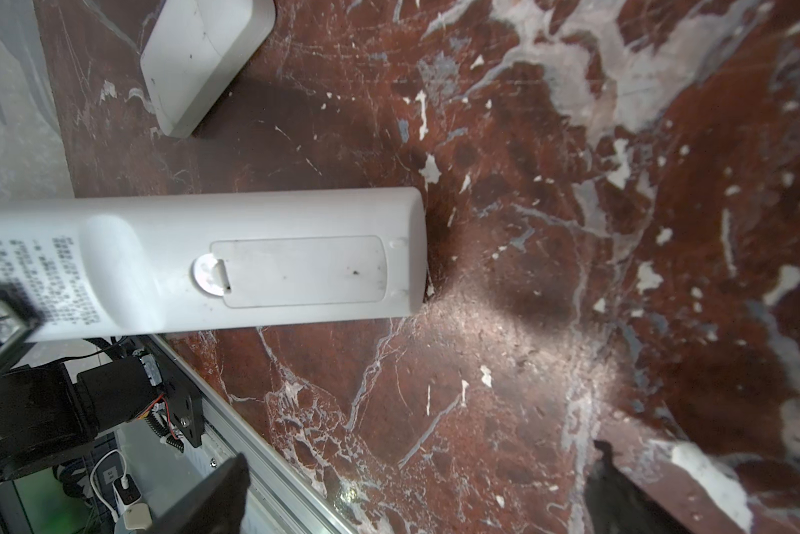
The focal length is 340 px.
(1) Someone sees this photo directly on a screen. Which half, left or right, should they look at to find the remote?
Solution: left
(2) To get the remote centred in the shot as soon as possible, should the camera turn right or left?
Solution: left
